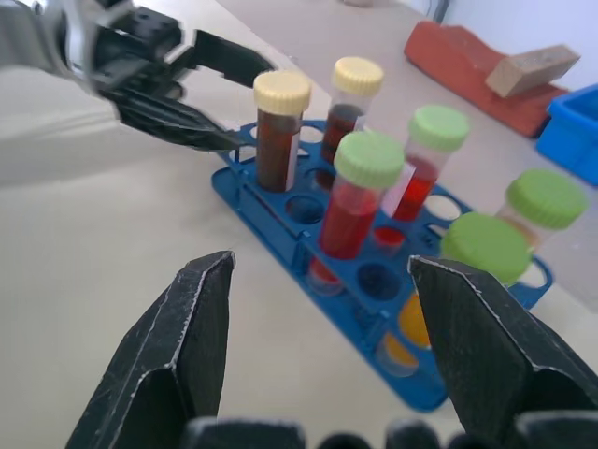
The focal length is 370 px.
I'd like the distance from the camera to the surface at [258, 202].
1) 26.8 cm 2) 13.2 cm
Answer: 1
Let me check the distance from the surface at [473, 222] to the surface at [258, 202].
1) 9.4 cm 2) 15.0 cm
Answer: 2
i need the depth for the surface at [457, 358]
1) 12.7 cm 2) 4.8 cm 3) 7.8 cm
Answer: 3
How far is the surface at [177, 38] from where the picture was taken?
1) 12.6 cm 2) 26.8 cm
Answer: 2
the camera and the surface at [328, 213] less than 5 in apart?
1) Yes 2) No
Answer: 2
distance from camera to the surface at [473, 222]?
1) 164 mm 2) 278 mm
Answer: 1
